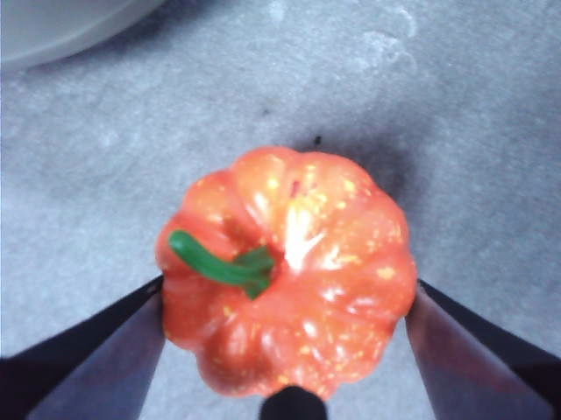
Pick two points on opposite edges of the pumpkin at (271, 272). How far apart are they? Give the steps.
Real span: about 6.8 cm
Edges: (161, 269), (416, 276)
Apparent span = sqrt((416 - 161)^2 + (276 - 269)^2) = 255 px
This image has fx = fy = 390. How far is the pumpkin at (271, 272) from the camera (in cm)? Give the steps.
Distance = focal length * real span / apparent span = 390 * 6.8 / 255 = 10.4 cm
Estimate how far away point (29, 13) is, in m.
0.11
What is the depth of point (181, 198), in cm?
16.6
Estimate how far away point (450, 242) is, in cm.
15.8
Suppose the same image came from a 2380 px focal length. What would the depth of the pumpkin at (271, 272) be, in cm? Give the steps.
Distance = focal length * real span / apparent span = 2380 * 6.8 / 255 = 63.5 cm
